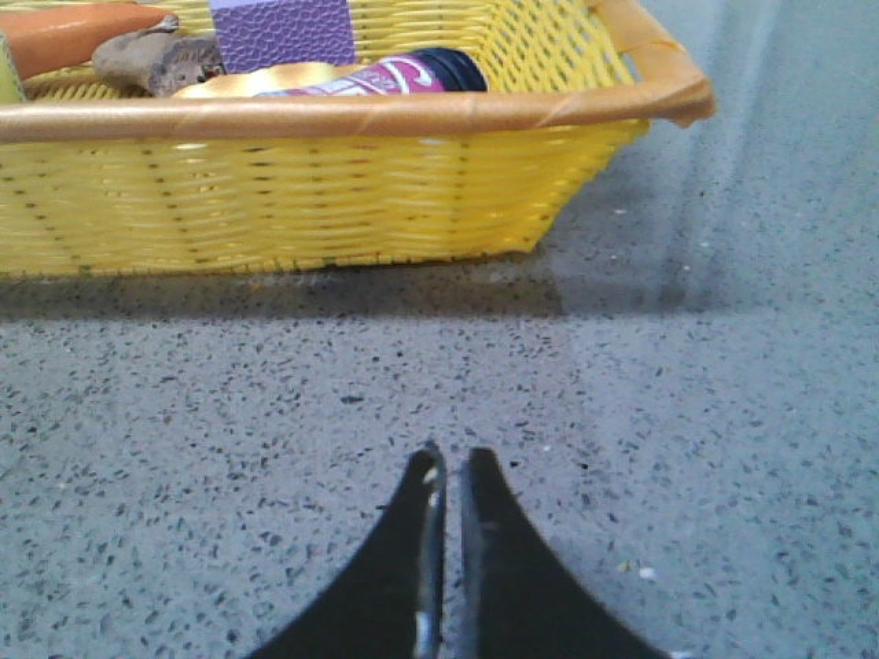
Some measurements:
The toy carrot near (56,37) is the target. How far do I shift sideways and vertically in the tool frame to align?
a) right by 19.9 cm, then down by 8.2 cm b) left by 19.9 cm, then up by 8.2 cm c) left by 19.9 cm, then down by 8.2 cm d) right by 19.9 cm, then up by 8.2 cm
b
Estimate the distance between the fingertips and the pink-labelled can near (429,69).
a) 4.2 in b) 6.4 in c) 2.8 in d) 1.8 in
b
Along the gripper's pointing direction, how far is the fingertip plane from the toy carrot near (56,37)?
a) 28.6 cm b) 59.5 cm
a
